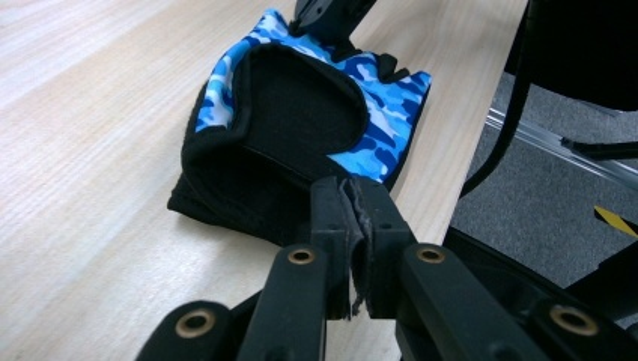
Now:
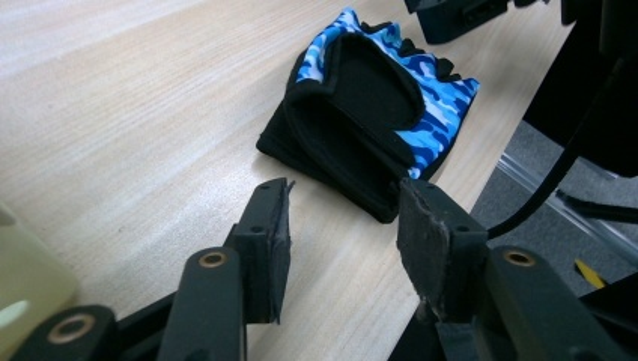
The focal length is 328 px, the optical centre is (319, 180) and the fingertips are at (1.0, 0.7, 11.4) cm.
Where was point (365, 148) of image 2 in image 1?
[298, 189]
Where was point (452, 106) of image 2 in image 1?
[399, 111]
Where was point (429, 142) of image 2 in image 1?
[370, 165]
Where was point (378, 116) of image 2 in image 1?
[309, 144]
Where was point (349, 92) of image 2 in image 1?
[270, 124]
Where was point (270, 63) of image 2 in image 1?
[190, 101]
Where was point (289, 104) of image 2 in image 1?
[187, 164]
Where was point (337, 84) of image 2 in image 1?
[251, 120]
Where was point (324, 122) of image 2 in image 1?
[243, 169]
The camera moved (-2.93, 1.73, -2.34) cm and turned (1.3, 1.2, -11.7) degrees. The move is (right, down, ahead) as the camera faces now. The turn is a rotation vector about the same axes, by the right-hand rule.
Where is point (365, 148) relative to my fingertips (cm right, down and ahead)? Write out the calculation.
In image 1: (298, 189)
Lens distortion: small
Without the rotation = (298, 189) rotated by (-1.3, -1.2, 11.7) degrees = (289, 191)
Parallax in x = 289 − 365 = -76 px
Pixels from centre = 289 − 319 = -30 px
Depth = (focal length × move right − pixels from centre × move ahead) / parallax = (328 × (-2.93) − (-30) × (-2.34)) / (-76) = (-961.04 − 70.2) / (-76) = -1031.24 / (-76) = 13.6 cm
Right of the camera = (x − centre x) × depth / focal length = (365 − 319) × 13.6 / 328 = 1.9 cm
Down from the camera = (y − centre y) × depth / focal length = (148 − 180) × 13.6 / 328 = -1.3 cm
From the fingertips = (right, down, depth) − fingertips = (1.9, -1.3, 13.6) − (1.0, 0.7, 11.4) = (0.9, -2.0, 2.2) cm
Is that point where the fingertips would close? no
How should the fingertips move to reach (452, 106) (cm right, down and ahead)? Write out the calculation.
In image 1: (399, 111)
Lens distortion: small
Without the rotation = (399, 111) rotated by (-1.3, -1.2, 11.7) degrees = (403, 136)
Parallax in x = 403 − 452 = -49 px
Pixels from centre = 403 − 319 = 84 px
Depth = (focal length × move right − pixels from centre × move ahead) / parallax = (328 × (-2.93) − 84 × (-2.34)) / (-49) = (-961.04 − (-196.56)) / (-49) = -764.48 / (-49) = 15.6 cm
Right of the camera = (x − centre x) × depth / focal length = (452 − 319) × 15.6 / 328 = 6.3 cm
Down from the camera = (y − centre y) × depth / focal length = (106 − 180) × 15.6 / 328 = -3.5 cm
From the fingertips = (right, down, depth) − fingertips = (6.3, -3.5, 15.6) − (1.0, 0.7, 11.4) = (5.3, -4.2, 4.2) cm
Is that point where the fingertips would close? no
